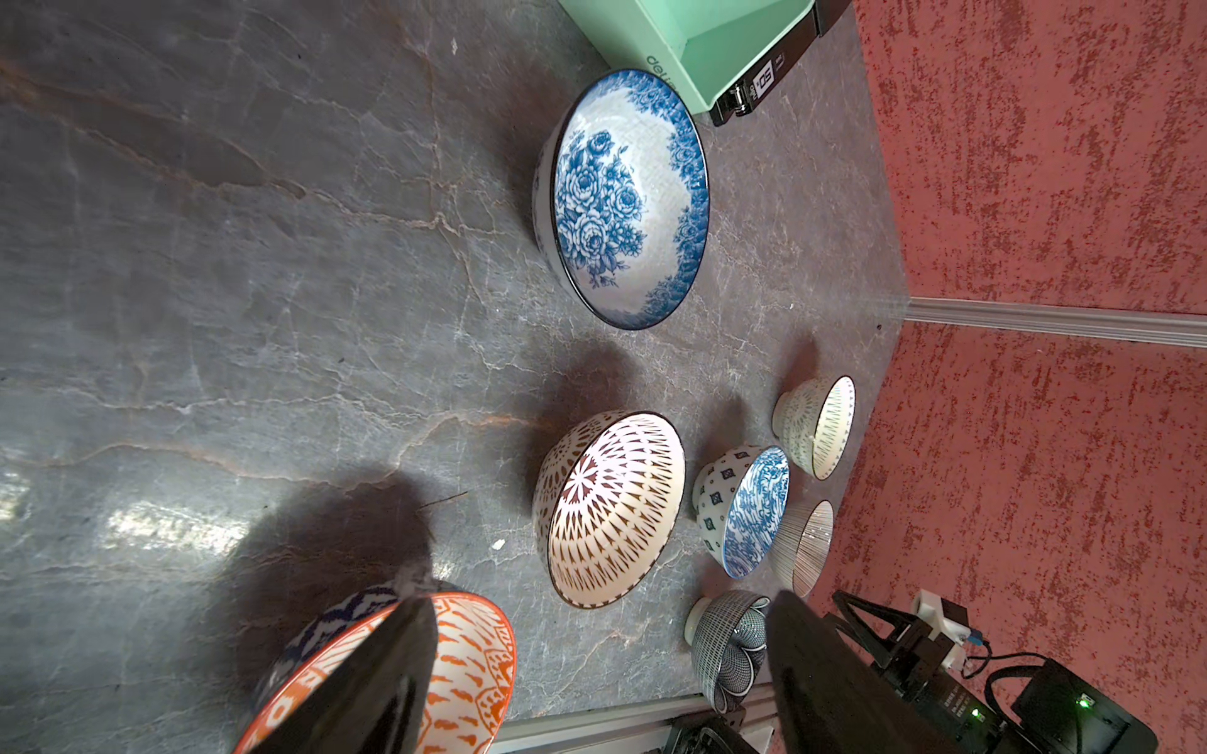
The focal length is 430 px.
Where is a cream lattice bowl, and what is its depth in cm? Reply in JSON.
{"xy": [610, 482], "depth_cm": 29.9}
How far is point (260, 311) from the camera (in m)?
0.17
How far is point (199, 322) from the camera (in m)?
0.15
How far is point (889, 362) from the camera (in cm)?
81.5
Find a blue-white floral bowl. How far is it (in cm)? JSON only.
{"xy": [727, 496], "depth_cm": 35.3}
